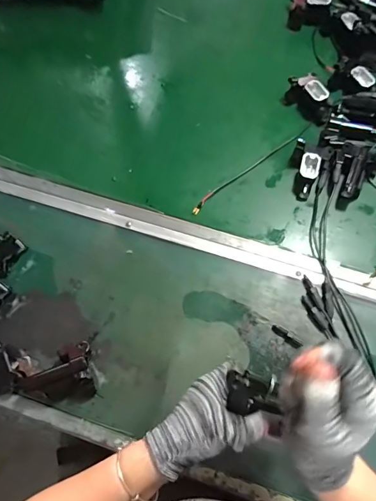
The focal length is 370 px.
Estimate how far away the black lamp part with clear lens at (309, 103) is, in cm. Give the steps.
Opposite edges: (288, 79), (330, 108)
True size ≈ 8.4 cm
Apparent size = √((330 - 288)² + (108 - 79)²) = 51 px
Depth = focal length · true size / apparent size = 370 · 8.4 / 51 = 60.9 cm
